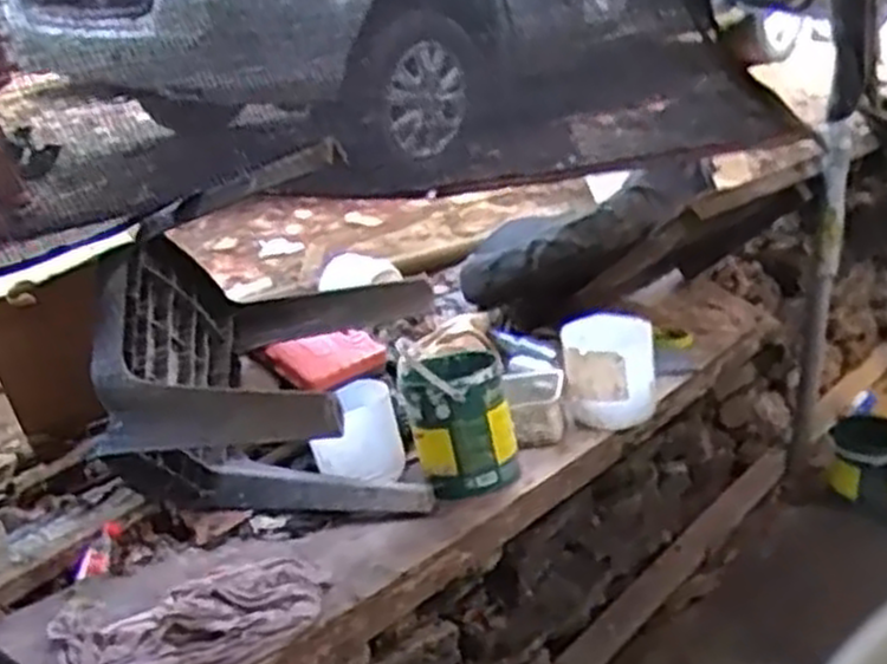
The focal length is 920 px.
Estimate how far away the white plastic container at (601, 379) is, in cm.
168.2
